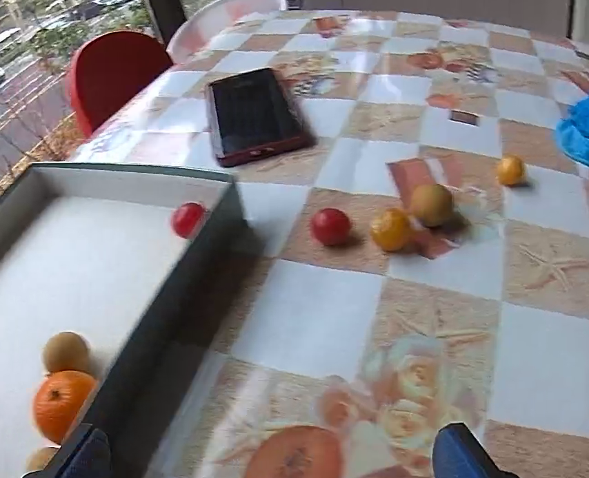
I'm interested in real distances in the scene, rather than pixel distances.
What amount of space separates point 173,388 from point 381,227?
0.13m

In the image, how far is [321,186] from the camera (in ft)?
0.92

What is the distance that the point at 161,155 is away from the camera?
1.135ft

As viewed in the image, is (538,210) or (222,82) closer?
(538,210)

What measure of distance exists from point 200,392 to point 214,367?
0.01 meters

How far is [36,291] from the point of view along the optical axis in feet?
0.81

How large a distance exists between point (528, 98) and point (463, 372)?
0.30 m

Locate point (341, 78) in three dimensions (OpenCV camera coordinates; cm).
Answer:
(4.7, -16.3, 40.4)

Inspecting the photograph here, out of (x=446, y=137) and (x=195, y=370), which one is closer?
(x=195, y=370)

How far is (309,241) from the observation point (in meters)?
0.25

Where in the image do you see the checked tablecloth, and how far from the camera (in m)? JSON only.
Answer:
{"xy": [543, 339], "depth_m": 0.178}

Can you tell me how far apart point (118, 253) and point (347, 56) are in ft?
1.09

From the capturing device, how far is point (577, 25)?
43.29 inches

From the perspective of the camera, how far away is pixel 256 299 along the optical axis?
0.22 m

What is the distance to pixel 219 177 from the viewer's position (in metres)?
0.25

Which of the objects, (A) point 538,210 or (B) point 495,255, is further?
(A) point 538,210

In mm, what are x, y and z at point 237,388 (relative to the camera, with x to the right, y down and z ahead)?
(-26, 68, 185)

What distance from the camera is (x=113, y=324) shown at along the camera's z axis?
8.58 inches
